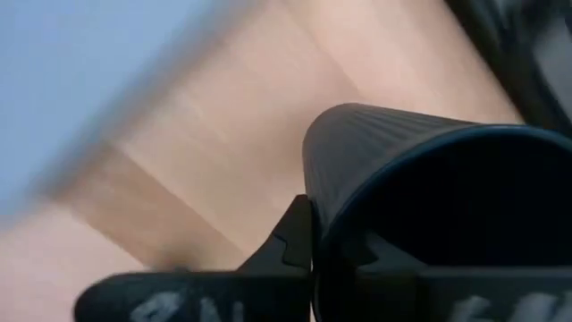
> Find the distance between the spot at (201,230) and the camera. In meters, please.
0.185
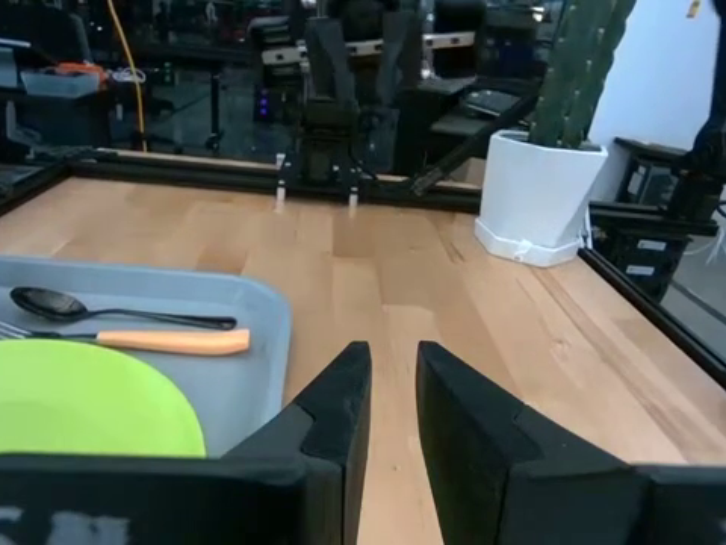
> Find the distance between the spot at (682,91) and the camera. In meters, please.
2.806
